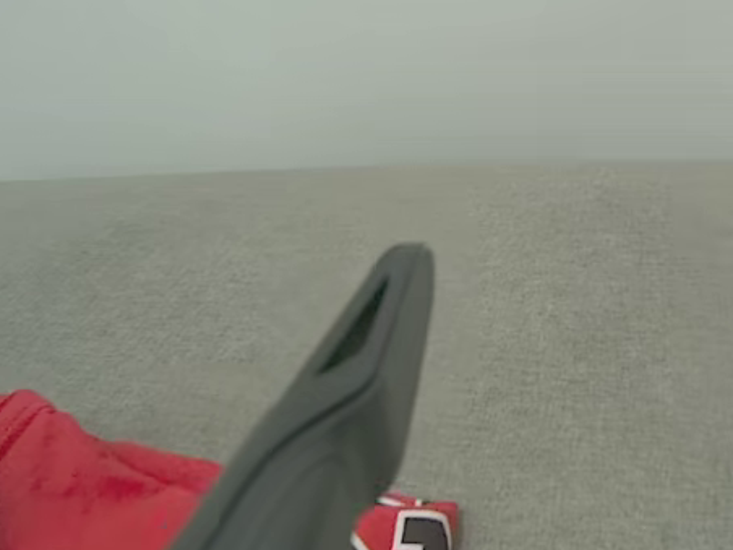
Seen from the camera, the surface at (115,26) lies at a depth of 81.0 centimetres.
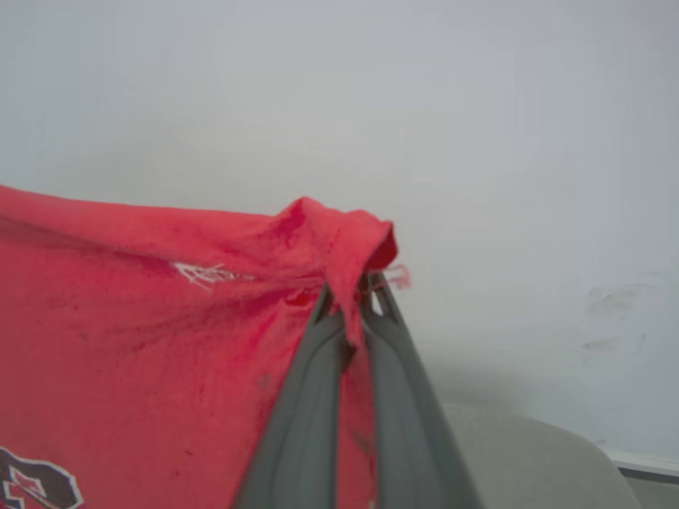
Seen from the camera, the surface at (88,167) lies at a depth of 49.7 centimetres.
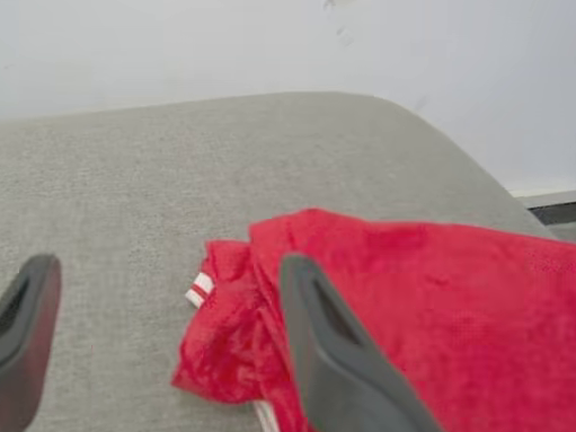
Seen from the camera, the surface at (283,107) lies at a depth of 44.4 centimetres.
